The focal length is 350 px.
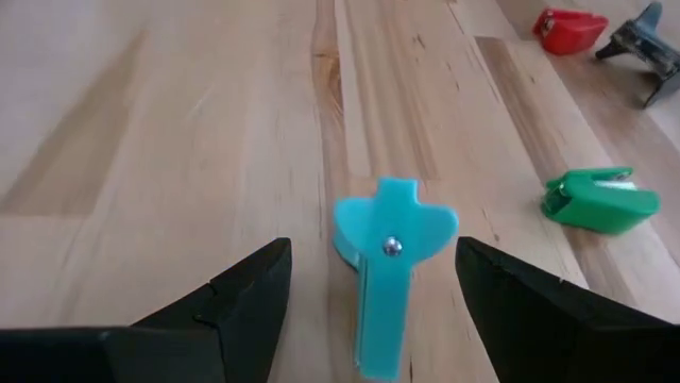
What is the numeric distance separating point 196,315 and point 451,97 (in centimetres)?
16.3

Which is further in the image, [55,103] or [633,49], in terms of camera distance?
[633,49]

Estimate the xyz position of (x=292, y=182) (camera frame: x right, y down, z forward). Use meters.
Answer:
(-0.022, -0.004, 0.140)

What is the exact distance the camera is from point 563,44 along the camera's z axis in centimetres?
21.2

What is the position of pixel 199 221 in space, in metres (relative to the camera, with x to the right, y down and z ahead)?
(-0.054, 0.011, 0.125)

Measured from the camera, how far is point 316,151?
0.494 feet

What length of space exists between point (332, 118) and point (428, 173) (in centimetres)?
5.2

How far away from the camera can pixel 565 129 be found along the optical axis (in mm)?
179

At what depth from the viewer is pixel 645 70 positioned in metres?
0.218

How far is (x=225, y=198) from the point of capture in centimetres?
13.2

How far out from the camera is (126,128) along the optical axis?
0.146 metres

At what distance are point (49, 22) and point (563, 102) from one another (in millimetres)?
283

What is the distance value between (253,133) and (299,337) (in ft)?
0.291

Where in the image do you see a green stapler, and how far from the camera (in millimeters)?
[600, 198], 133 millimeters

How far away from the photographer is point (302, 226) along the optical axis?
129mm

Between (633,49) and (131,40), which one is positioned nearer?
(131,40)

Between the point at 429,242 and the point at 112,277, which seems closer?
the point at 429,242

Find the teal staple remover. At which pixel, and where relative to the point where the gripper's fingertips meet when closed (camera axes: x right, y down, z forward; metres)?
[385, 266], offset (0.000, 0.001, -0.018)

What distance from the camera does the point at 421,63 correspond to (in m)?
0.196
